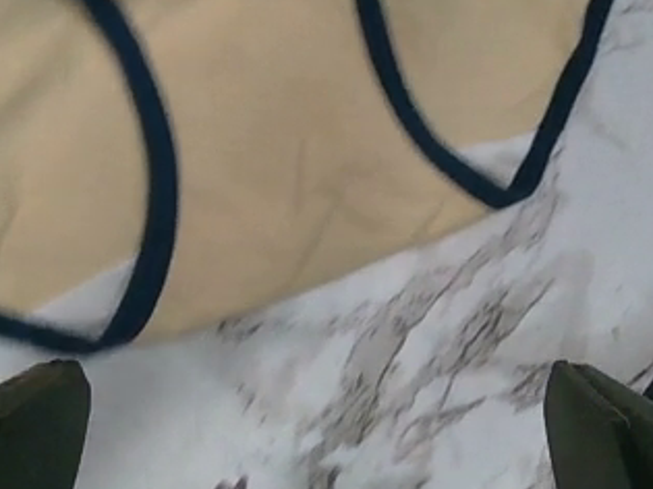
For this image, determine the depth of the spot at pixel (173, 400). Measure in inches. Digits only. -> 8.7
How far into the scene is the spot at pixel (25, 286), counting from the camera? Measure in inches. Digits only. -> 8.2
How far does the spot at pixel (25, 286) sit from the spot at pixel (372, 94)? Measure in inches. Digits only. -> 4.2
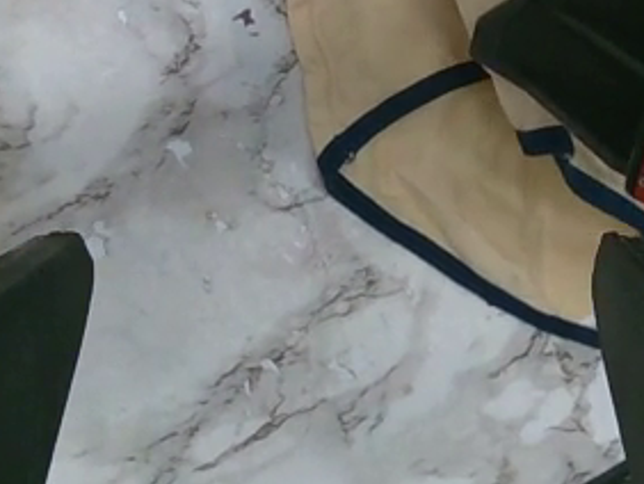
For this image, determine the depth of the spot at pixel (533, 33). Measure in inches. Digits only. -> 9.2
How far into the scene is the spot at pixel (176, 33), counting from the camera? Measure in inches. Digits only. -> 10.8
How far does the spot at pixel (307, 393) sit from the spot at pixel (451, 428)? Measure in inches. Digits only. -> 2.4
